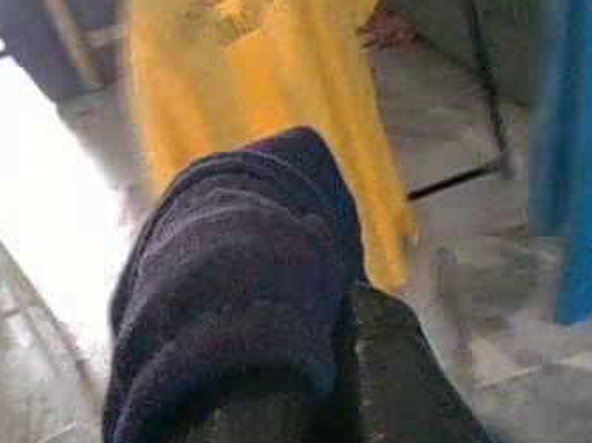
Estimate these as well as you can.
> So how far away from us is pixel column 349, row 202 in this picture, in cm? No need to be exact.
Roughly 11 cm
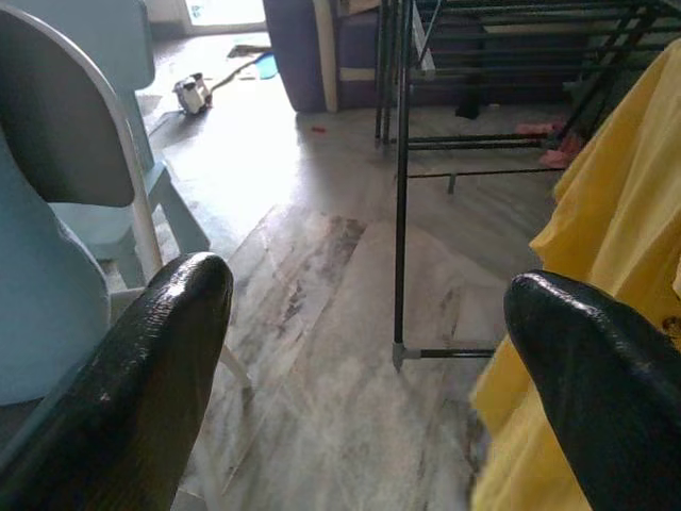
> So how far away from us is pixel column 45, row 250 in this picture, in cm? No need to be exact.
Roughly 36 cm
